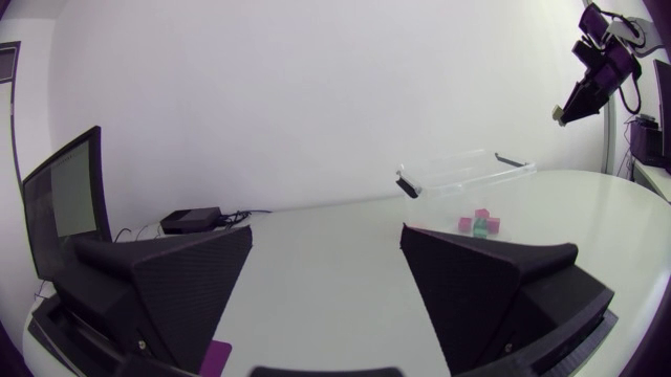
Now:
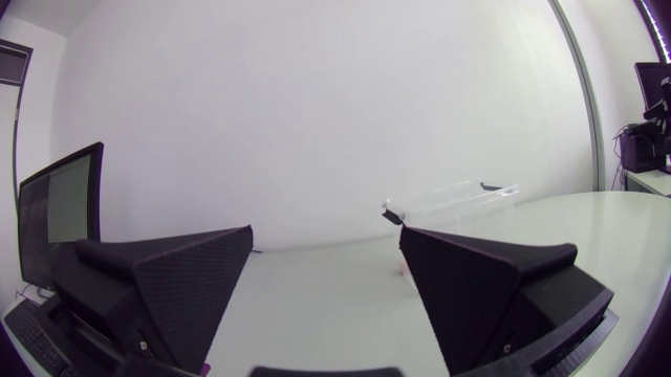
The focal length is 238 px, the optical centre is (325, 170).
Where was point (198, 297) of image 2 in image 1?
on the gripper
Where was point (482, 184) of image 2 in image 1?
[497, 155]
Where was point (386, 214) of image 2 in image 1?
[400, 182]
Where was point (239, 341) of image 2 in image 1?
[256, 315]
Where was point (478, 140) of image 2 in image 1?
[492, 104]
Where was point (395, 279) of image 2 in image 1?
hidden
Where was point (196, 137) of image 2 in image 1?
[199, 98]
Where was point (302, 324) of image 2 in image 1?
[316, 293]
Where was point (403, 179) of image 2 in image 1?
[414, 138]
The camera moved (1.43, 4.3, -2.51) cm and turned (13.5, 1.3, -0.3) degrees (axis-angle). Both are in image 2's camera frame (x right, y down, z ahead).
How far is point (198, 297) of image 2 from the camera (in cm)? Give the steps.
Match in image 1: it moves with the camera, so can't triangulate
Estimated depth ≈ 5.9 cm
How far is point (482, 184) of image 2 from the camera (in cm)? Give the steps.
Match in image 1: (497, 155)
Lens distortion: too large to triangulate
Estimated depth ≈ 51.1 cm
